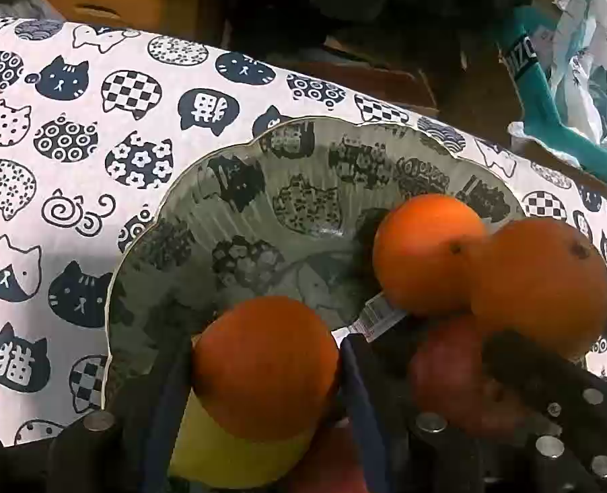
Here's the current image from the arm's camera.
**What depth does the camera see the spot at pixel column 299, row 127 at in centimeters? Answer in JSON.**
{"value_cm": 25.0}

**From where this photo was taken, how far away is the spot at pixel column 418, row 96 in centimeters? Answer in JSON.**
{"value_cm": 64.7}

**Which is closer to the camera if you compare the spot at pixel column 497, row 266 and the spot at pixel column 203, row 147? Answer in JSON.**
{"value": "spot at pixel column 497, row 266"}

**The spot at pixel column 247, row 46 vs the spot at pixel column 493, row 126, which is nearer the lens? Answer in JSON.**
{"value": "spot at pixel column 493, row 126"}

**Camera-to-spot at pixel column 455, row 261 range in centimeters? Answer in JSON.**
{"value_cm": 19.4}

**Can you measure the spot at pixel column 497, row 266 to the spot at pixel column 203, row 147 in centimeters? Answer in JSON.**
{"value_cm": 17.8}

